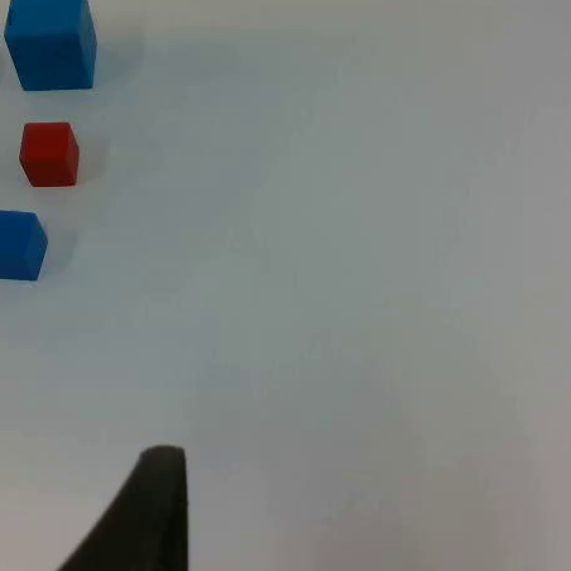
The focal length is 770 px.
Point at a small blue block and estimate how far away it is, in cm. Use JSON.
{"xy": [13, 241], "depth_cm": 44.3}
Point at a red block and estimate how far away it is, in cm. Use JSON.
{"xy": [49, 150], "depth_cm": 47.9}
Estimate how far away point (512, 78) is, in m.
0.519
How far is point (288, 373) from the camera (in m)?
0.422
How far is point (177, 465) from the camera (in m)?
0.109
